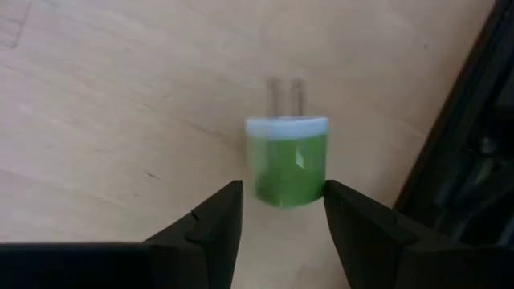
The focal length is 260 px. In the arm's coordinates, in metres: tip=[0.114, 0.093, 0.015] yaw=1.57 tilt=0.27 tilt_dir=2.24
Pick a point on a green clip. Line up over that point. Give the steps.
Green clip: at (287, 164)
Spot straight below the gripper: (283, 190)
Gap right in the image ~ 0.000 m
Gap up in the image ~ 0.012 m
Image right, in the arm's axes = (cos(yaw), sin(yaw)) = (cos(1.57), sin(1.57)) = (0.001, 1.000)
Image up, in the arm's axes = (-sin(yaw), cos(yaw)) = (-1.000, 0.001)
Move = gap right * image right + gap up * image up = 0.000 * (0.001, 1.000) + 0.012 * (-1.000, 0.001) = (-0.012, 0.000) m
Target = tip + move = (0.114, 0.093) + (-0.012, 0.000) = (0.102, 0.093) m
Length of the move = sqrt((-0.012)**2 + 0.000**2) = 0.012 m
Already lined up (within 0.02 m)? 0.012 < 0.02, so yes
